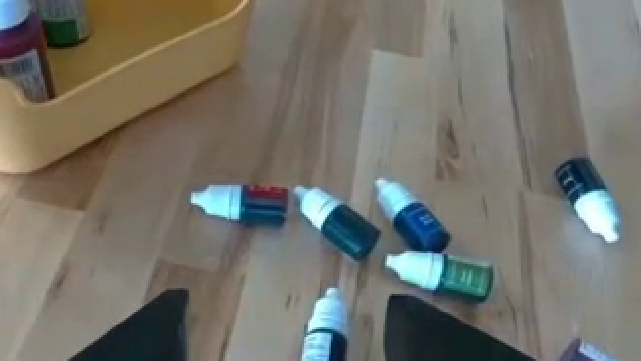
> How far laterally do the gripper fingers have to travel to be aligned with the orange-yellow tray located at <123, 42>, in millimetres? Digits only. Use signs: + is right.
-89
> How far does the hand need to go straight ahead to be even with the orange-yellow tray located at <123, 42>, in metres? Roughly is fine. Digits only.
0.33
